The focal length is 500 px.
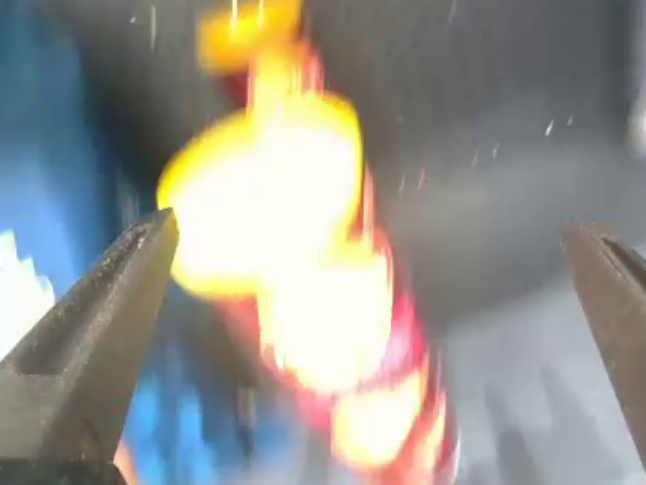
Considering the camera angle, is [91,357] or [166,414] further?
[166,414]

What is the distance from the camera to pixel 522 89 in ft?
1.35

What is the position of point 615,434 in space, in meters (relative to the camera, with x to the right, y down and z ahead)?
(0.156, 0.102, 0.254)

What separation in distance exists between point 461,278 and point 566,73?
20.3 centimetres

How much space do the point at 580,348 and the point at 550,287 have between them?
0.05 metres

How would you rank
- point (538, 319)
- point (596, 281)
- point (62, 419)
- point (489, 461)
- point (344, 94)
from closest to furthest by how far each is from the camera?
point (62, 419), point (596, 281), point (489, 461), point (538, 319), point (344, 94)

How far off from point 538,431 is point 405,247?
0.18m

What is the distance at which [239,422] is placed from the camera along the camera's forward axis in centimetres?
31.7

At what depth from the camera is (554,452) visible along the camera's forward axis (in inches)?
10.13

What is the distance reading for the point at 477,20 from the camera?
0.37 metres

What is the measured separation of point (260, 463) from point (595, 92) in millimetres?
405

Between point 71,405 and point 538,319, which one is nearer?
point 71,405

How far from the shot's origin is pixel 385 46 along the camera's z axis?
36.9cm

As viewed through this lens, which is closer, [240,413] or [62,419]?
[62,419]

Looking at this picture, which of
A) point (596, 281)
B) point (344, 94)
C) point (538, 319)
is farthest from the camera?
point (344, 94)

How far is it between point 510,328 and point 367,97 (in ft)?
0.67

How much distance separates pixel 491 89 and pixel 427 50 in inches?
2.70

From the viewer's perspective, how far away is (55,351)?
0.08 metres

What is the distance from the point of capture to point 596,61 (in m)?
0.41

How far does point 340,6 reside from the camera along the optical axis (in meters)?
0.35

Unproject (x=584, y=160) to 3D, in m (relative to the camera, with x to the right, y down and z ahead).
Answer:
(0.219, -0.068, 0.409)

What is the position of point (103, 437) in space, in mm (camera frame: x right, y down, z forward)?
(-37, 33, 82)

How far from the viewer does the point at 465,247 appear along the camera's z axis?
381 mm
